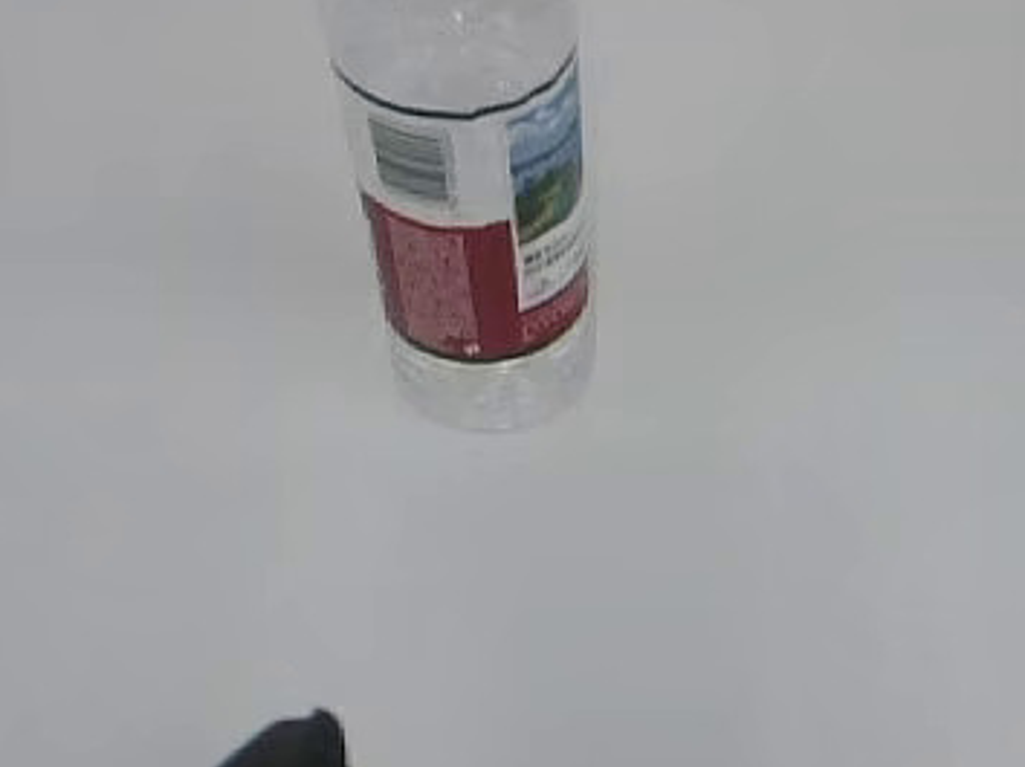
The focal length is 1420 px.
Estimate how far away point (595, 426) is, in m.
0.431
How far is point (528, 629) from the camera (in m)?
0.389
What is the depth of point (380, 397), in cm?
43.2
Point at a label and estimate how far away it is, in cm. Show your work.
Pixel: (473, 201)
Edge pixels: (369, 224), (586, 205)
Apparent size = √((586 − 369)² + (224 − 205)²) = 218 px
Actual size ≈ 5.7 cm
Distance from the camera = focal length × actual size / apparent size = 1420 × 5.7 / 218 = 37.1 cm
